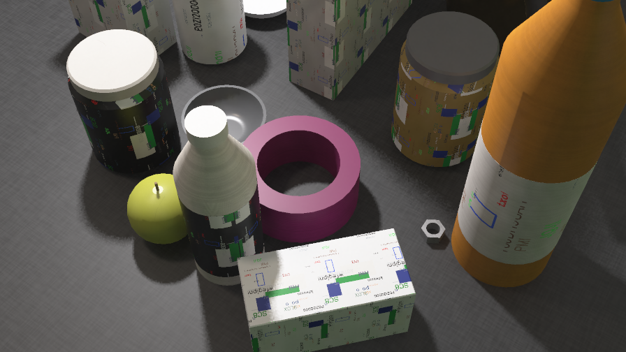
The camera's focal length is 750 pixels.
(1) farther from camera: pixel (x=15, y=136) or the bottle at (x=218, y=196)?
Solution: pixel (x=15, y=136)
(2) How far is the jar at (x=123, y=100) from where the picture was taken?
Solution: 25.6 in
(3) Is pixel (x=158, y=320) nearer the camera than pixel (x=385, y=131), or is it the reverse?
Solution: pixel (x=158, y=320)
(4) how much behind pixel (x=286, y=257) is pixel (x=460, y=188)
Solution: 4.9 in
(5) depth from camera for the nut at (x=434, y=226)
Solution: 27.1 in
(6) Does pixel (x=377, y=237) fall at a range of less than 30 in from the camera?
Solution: yes
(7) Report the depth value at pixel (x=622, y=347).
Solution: 24.4 in
